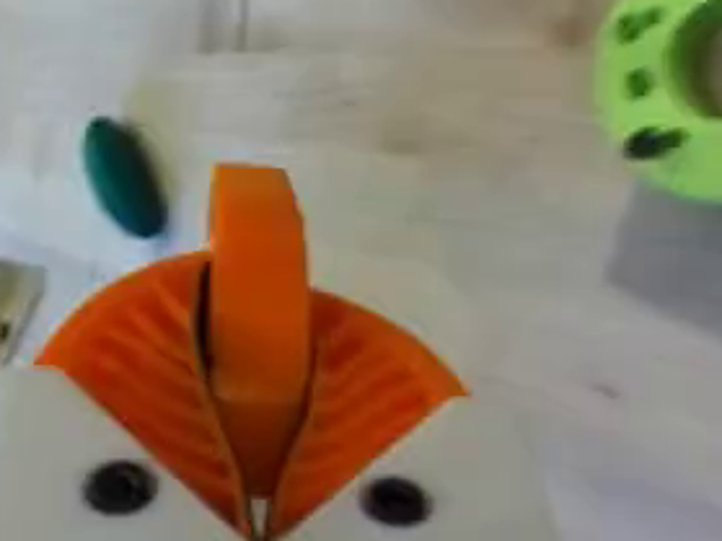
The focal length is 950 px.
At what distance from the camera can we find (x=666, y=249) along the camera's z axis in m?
0.33

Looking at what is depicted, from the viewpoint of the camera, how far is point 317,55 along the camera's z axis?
455 millimetres

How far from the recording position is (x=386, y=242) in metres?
0.42

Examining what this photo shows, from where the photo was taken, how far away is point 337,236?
446mm

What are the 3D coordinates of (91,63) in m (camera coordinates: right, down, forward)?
(-0.180, -0.139, 0.613)

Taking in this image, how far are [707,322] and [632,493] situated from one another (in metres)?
0.07

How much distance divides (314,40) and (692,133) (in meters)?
0.21

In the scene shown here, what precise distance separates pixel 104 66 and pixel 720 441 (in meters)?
0.44

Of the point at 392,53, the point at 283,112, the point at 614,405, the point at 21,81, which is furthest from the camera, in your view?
the point at 21,81

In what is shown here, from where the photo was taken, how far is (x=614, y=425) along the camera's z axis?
1.136ft

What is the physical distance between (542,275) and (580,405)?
0.161ft

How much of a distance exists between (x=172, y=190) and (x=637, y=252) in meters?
0.29

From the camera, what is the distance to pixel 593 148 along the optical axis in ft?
1.15

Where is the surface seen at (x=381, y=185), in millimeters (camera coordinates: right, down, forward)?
(8, -38, 425)

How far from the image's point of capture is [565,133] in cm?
36.0

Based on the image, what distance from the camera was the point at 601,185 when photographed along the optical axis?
349mm

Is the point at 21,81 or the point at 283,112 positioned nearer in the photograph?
the point at 283,112

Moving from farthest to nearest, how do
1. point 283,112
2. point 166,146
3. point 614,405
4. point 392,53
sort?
point 166,146 → point 283,112 → point 392,53 → point 614,405

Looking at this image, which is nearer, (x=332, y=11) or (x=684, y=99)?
(x=684, y=99)

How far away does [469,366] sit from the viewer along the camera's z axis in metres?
0.39

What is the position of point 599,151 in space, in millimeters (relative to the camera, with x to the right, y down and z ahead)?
(84, -43, 350)
